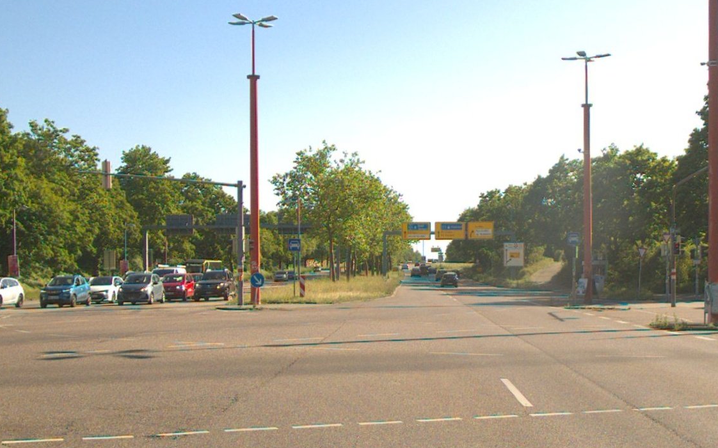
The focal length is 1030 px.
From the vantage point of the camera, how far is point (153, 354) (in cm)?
1958

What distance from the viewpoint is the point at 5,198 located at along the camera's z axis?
6854 centimetres

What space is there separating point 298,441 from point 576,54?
154ft

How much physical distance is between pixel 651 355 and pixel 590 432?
31.3 ft

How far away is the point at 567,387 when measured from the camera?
14069 millimetres

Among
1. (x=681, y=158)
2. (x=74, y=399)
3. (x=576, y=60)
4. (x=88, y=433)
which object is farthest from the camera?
(x=681, y=158)

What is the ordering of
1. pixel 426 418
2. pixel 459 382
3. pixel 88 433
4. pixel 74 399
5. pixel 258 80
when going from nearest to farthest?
pixel 88 433
pixel 426 418
pixel 74 399
pixel 459 382
pixel 258 80

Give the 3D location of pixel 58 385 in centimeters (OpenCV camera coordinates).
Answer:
(-414, 213, 1442)

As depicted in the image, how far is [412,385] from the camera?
46.8 ft

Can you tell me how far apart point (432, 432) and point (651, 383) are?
569cm

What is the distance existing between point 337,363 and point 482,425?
7223 millimetres

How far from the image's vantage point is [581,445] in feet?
31.0

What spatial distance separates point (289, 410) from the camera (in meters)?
11.8

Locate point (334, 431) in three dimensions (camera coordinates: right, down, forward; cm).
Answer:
(-25, 199, 1037)

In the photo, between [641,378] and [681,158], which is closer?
[641,378]

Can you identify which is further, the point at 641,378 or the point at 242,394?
the point at 641,378

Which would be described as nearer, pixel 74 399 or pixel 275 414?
pixel 275 414

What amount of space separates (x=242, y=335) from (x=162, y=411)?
13.8m

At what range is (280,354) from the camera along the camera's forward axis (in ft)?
63.9

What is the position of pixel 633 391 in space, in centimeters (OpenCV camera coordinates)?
(371, 215, 1371)

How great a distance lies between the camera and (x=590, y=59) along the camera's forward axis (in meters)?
55.7

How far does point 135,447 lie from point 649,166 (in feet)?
219

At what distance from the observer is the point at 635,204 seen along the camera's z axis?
73729 mm
